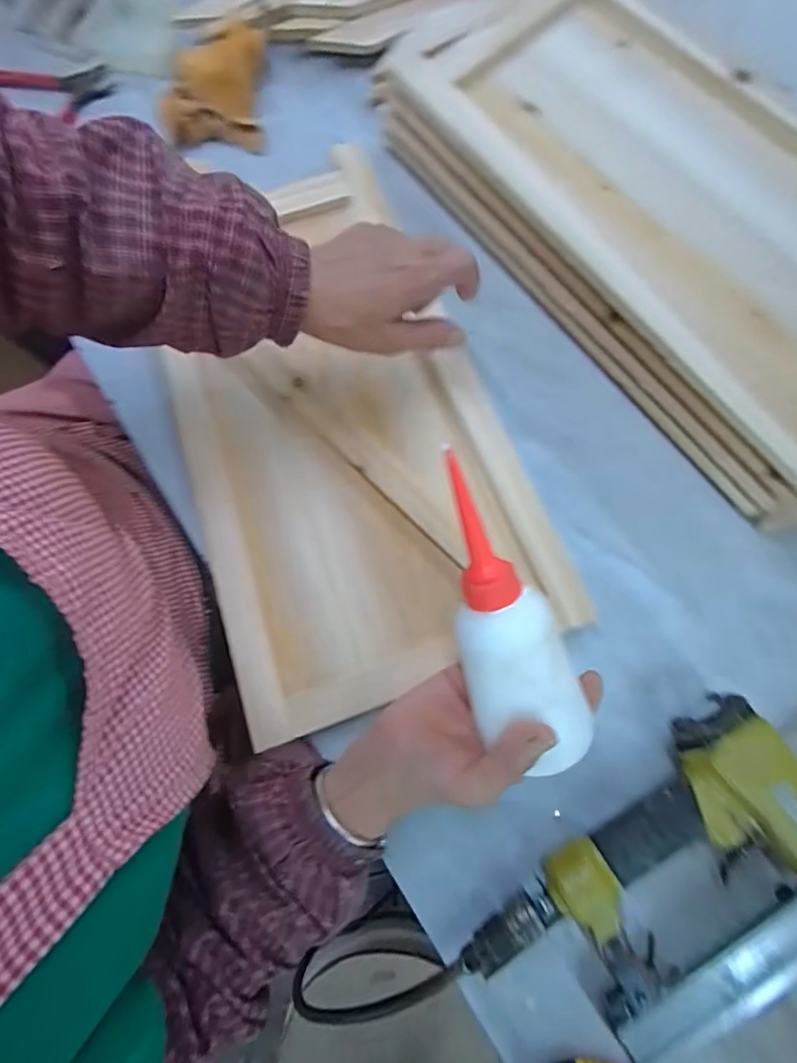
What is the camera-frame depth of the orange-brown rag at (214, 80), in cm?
45.1
